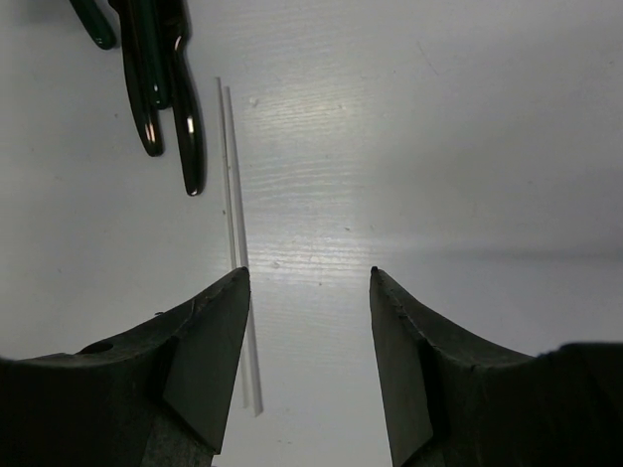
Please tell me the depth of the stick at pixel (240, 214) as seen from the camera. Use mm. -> About 264 mm.
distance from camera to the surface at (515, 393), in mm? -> Somewhere near 41 mm.
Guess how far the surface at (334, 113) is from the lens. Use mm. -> Around 232 mm.
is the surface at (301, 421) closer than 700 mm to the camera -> Yes
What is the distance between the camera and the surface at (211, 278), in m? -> About 0.282 m from the camera.
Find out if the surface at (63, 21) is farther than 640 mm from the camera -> No
